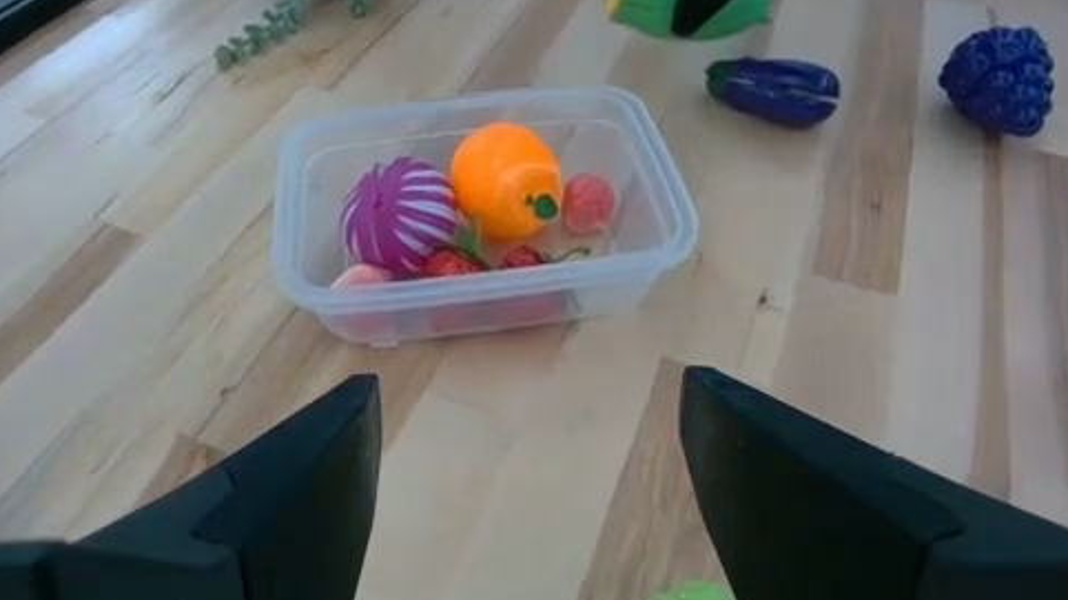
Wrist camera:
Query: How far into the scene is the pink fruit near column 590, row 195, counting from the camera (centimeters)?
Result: 35.4 centimeters
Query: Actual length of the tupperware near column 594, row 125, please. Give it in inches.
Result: 6.8 inches
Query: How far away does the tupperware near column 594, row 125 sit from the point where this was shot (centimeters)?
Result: 35.7 centimeters
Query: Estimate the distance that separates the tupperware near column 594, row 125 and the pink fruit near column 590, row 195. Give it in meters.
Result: 0.036 meters
